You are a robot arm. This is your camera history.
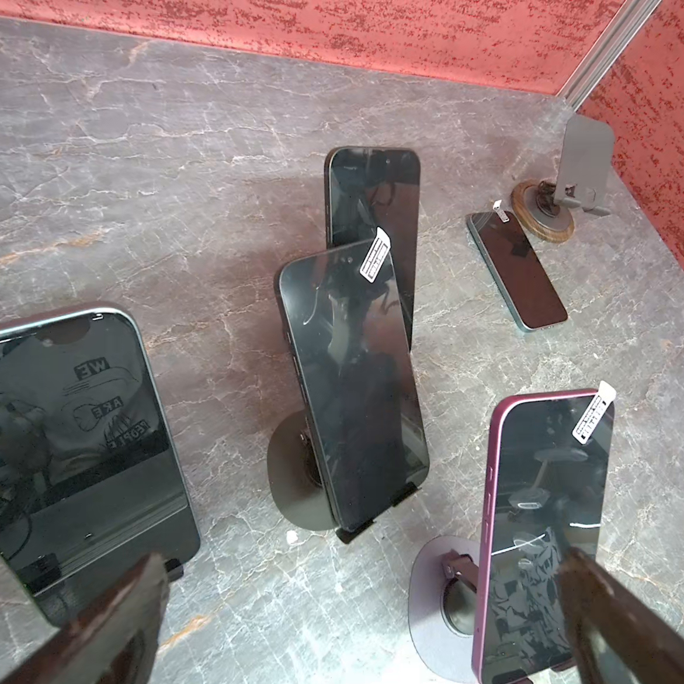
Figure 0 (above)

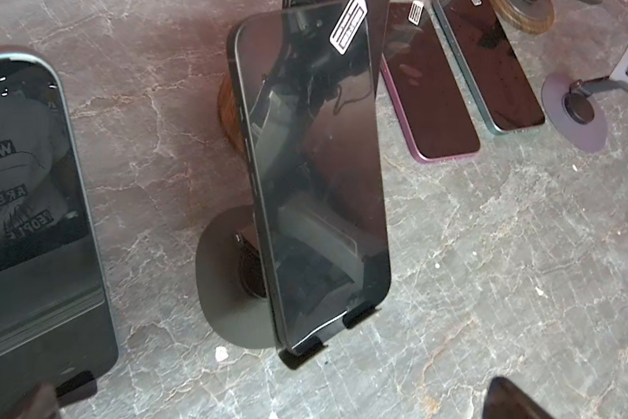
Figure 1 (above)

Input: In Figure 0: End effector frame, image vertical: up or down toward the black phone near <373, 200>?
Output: up
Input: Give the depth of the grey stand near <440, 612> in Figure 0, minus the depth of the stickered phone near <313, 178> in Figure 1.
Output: 8.4 cm
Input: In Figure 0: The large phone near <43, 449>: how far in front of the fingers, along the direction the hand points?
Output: 5.9 cm
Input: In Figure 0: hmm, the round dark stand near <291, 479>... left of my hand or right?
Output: left
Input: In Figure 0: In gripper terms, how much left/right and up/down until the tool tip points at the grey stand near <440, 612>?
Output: right 5.7 cm and down 19.0 cm
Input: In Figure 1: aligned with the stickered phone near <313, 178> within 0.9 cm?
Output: no
